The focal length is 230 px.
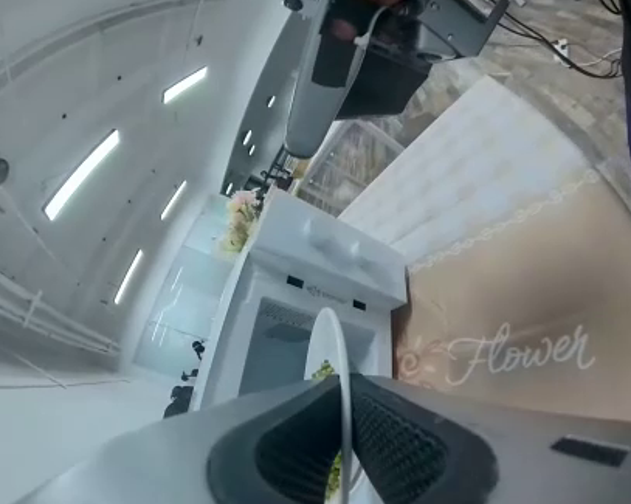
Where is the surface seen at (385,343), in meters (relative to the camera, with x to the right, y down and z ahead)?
(0.101, 0.134, 0.317)

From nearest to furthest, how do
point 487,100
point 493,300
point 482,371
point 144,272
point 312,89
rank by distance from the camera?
point 312,89, point 482,371, point 493,300, point 487,100, point 144,272

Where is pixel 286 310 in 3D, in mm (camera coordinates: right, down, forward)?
(-38, 75, 294)

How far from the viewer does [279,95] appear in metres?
4.86

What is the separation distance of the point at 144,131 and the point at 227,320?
4.93 meters

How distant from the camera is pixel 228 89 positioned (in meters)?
4.50

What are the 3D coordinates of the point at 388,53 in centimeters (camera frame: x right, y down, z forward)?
(5.0, -14.8, 14.0)

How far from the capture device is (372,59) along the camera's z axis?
0.474ft

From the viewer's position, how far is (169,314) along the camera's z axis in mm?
4633

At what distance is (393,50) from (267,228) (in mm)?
212

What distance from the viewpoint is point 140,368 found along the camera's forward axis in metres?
3.99

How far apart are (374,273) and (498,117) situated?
0.35 m

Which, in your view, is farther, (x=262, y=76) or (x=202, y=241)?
(x=202, y=241)

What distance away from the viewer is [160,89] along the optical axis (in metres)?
3.19

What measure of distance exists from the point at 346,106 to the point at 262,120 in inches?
239.88

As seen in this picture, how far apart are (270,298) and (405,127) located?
7.182ft

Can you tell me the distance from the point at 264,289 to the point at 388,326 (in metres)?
0.19

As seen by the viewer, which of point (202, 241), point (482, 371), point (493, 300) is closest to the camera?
point (482, 371)

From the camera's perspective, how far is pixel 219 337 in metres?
0.22

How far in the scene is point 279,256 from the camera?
274 mm

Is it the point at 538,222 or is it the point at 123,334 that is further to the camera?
the point at 123,334

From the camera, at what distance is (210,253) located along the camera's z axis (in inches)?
211.15

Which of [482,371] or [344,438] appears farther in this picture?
[482,371]
